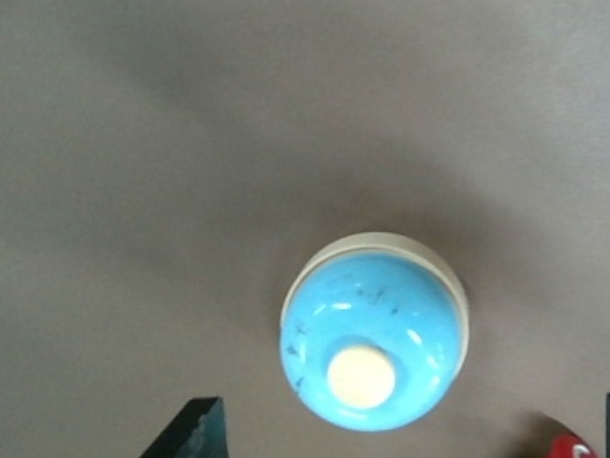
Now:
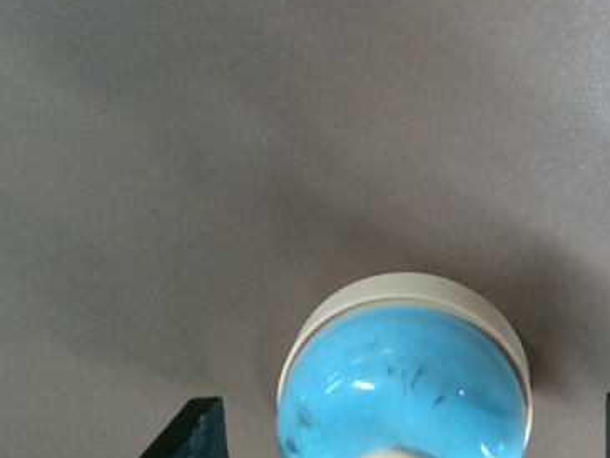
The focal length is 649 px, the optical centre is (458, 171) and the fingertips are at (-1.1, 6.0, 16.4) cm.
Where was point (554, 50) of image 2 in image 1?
[494, 67]
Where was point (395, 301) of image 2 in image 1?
[369, 249]
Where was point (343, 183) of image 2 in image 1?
[333, 157]
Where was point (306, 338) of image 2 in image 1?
[304, 278]
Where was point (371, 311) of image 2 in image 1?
[351, 255]
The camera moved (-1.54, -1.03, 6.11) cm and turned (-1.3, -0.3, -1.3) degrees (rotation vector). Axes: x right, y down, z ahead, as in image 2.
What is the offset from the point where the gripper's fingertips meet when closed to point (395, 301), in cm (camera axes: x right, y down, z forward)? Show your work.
In image 1: (369, 249)
Lens distortion: small
With the camera's turn undone = (369, 249) rotated by (1.3, 0.3, 1.3) degrees = (371, 232)
Parallax in y = 232 − 301 = -69 px
Pixels from centre = 232 − 171 = 61 px
Depth = (focal length × move down − pixels from centre × move ahead) / parallax = (649 × (-1.03) − 61 × 6.11) / (-69) = (-668.47 − 372.71) / (-69) = -1041.18 / (-69) = 15.1 cm
Right of the camera = (x − centre x) × depth / focal length = (395 − 458) × 15.1 / 649 = -1.5 cm
Down from the camera = (y − centre y) × depth / focal length = (301 − 171) × 15.1 / 649 = 3.0 cm
From the fingertips = (right, down, depth) − fingertips = (-1.5, 3.0, 15.1) − (-1.1, 6.0, 16.4) = (-0.4, -3.0, -1.3) cm
Between the fingers? no
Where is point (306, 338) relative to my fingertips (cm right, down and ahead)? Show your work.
In image 1: (304, 278)
Lens distortion: small
With the camera's turn undone = (304, 278) rotated by (1.3, 0.3, 1.3) degrees = (306, 259)
Parallax in y = 259 − 338 = -79 px
Pixels from centre = 259 − 171 = 88 px
Depth = (focal length × move down − pixels from centre × move ahead) / parallax = (649 × (-1.03) − 88 × 6.11) / (-79) = (-668.47 − 537.68) / (-79) = -1206.15 / (-79) = 15.3 cm
Right of the camera = (x − centre x) × depth / focal length = (306 − 458) × 15.3 / 649 = -3.6 cm
Down from the camera = (y − centre y) × depth / focal length = (338 − 171) × 15.3 / 649 = 3.9 cm
From the fingertips = (right, down, depth) − fingertips = (-3.6, 3.9, 15.3) − (-1.1, 6.0, 16.4) = (-2.5, -2.1, -1.1) cm
Between the fingers? no
